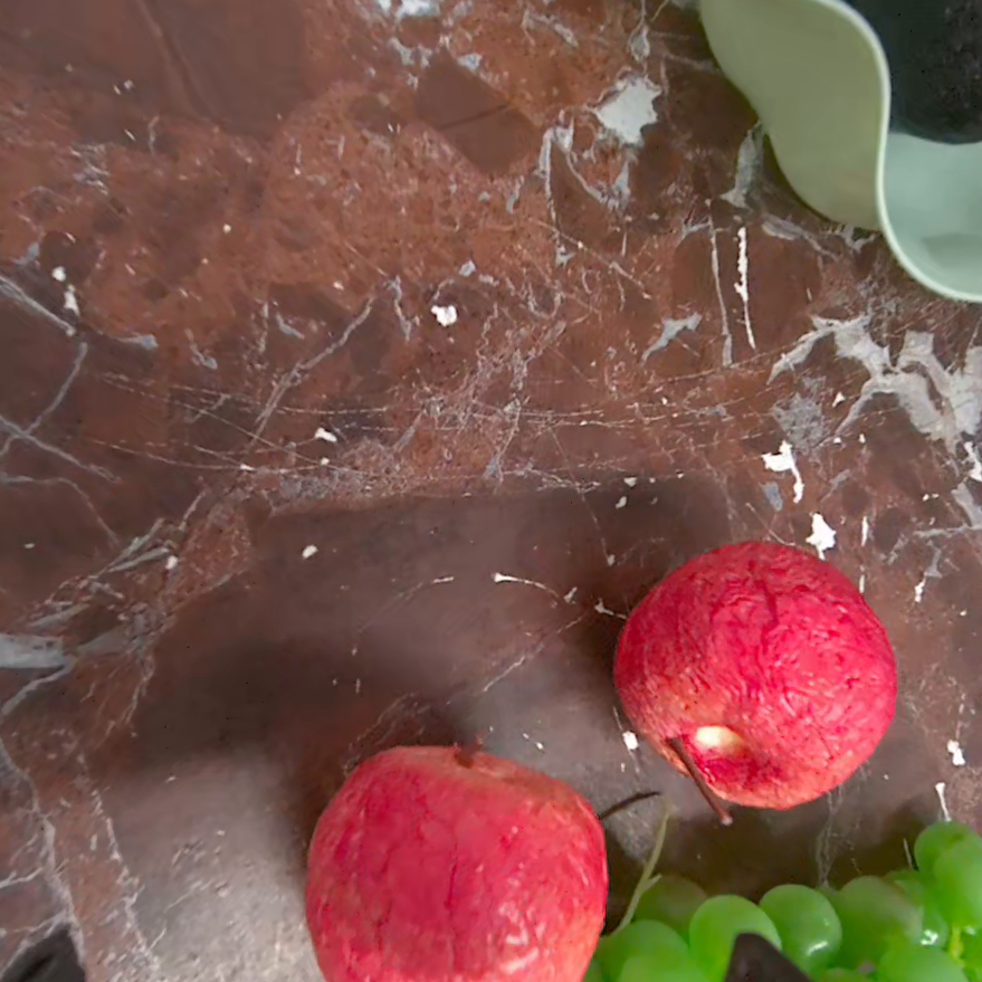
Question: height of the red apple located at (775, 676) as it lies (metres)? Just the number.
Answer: 0.057

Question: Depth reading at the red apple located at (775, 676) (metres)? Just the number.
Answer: 0.151

